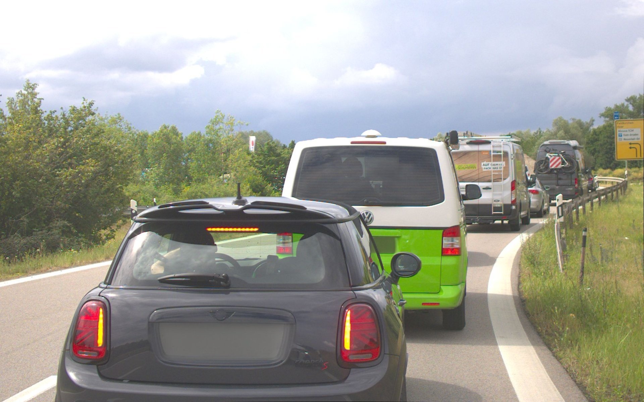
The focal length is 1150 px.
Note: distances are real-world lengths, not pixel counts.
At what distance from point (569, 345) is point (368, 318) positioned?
19.1 ft

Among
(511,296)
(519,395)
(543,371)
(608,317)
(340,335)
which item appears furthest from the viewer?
(511,296)

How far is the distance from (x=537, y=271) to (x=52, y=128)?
662 inches

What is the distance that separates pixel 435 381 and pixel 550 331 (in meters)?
3.40

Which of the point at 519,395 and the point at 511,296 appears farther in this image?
the point at 511,296

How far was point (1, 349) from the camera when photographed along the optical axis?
33.9 ft

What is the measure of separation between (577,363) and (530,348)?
0.89m

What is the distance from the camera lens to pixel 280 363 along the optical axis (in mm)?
5273

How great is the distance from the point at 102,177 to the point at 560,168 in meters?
23.2

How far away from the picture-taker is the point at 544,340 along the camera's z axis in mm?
10979

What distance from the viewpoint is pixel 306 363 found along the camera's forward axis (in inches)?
208

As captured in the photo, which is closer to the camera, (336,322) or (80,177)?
(336,322)

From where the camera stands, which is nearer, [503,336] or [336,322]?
[336,322]

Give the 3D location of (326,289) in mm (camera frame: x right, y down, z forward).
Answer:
(33, 426, 5311)

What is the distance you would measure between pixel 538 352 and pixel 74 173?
2204 centimetres

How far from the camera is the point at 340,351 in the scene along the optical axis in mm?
5227

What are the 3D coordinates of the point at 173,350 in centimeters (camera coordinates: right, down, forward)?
(-64, 67, 507)

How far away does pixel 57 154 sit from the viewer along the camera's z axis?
1196 inches

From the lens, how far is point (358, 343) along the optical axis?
5.33 m

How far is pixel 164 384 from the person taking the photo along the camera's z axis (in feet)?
17.4

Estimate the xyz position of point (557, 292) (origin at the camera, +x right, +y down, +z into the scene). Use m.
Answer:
(2.95, 1.18, 14.27)

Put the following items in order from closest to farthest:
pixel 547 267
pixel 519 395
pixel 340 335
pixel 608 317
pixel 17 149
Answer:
pixel 340 335
pixel 519 395
pixel 608 317
pixel 547 267
pixel 17 149

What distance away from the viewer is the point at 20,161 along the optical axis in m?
29.6
